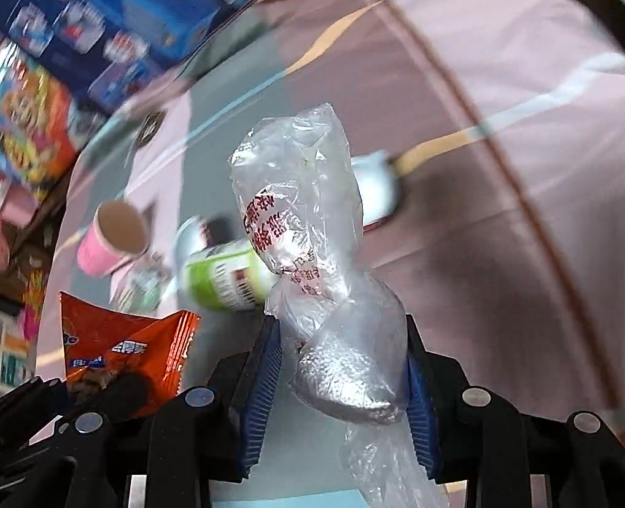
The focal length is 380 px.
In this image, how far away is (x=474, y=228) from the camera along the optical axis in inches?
8.40

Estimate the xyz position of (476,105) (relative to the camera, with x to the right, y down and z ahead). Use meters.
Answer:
(0.120, -0.109, 0.244)

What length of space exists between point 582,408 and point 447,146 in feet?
0.63

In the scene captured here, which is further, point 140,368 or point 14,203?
point 14,203

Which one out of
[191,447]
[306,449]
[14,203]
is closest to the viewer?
[191,447]

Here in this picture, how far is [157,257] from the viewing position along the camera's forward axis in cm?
38.6

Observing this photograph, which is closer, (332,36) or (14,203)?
(332,36)

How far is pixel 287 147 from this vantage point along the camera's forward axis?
0.12m

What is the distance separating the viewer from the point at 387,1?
31.3 centimetres

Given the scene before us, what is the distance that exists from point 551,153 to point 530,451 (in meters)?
0.20

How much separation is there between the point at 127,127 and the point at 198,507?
0.65 m

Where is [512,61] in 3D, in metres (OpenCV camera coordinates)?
(0.152, -0.146, 0.232)

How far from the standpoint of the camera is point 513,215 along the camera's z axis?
201mm

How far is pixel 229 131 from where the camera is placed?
405 mm

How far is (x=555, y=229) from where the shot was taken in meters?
0.18

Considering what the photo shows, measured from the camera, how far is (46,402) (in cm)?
16.7

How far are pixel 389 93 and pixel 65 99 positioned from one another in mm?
680
